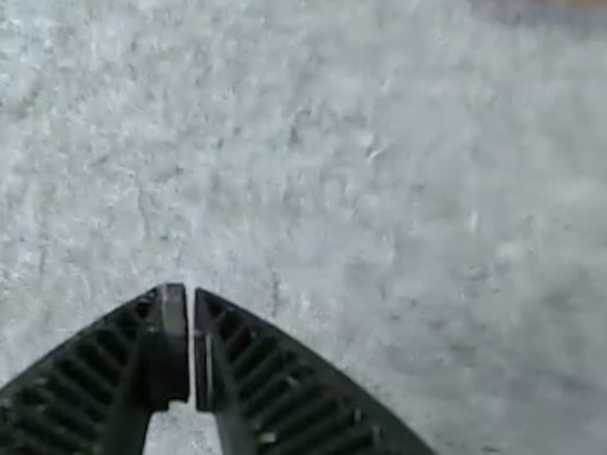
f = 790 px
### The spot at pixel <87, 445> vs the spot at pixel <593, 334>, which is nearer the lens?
spot at pixel <87, 445>

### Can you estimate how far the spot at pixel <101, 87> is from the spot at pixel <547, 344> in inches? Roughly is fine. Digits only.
7

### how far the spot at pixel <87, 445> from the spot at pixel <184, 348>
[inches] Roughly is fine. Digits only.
1

